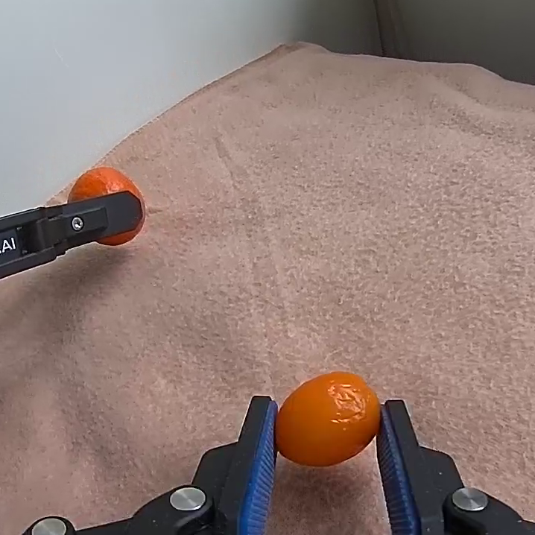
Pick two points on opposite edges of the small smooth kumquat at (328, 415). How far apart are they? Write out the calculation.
True size ≈ 2.5 cm
Edges: (328, 373), (328, 466)
Apparent size = 466 - 373 = 93 px
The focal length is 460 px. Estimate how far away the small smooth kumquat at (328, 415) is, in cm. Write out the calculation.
Distance = focal length × true size / apparent size = 460 × 2.5 / 93 = 12.4 cm
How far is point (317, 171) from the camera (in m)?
0.228
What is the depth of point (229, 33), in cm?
31.7
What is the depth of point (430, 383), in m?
0.143
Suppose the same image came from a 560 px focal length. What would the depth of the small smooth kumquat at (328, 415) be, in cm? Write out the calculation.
Distance = focal length × true size / apparent size = 560 × 2.5 / 93 = 15.1 cm
